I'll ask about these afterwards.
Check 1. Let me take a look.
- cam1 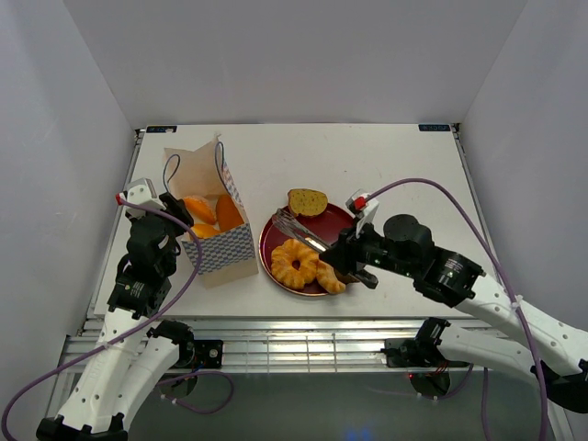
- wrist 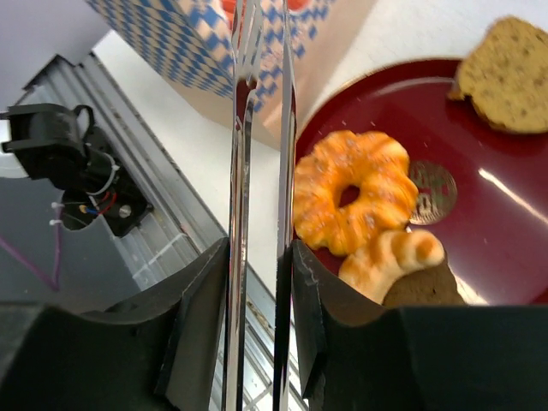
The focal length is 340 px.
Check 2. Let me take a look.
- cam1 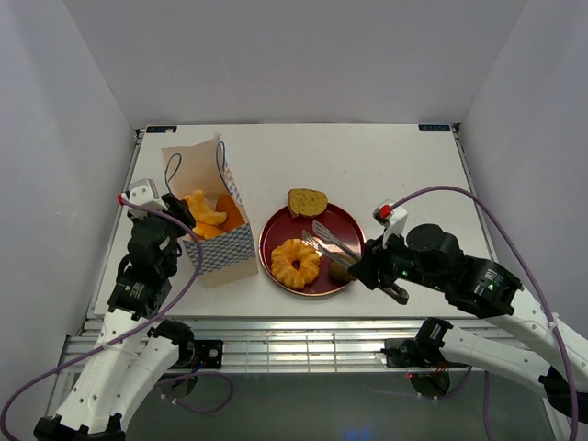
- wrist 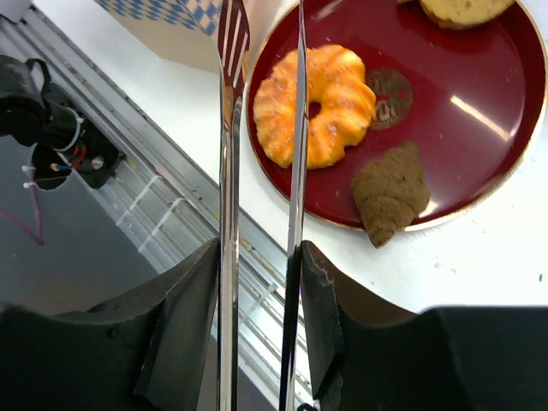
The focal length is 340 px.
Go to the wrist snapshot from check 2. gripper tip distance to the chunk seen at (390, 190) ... 199 mm
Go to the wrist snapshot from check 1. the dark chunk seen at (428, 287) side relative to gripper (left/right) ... right
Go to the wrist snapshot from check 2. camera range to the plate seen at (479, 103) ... 342 mm
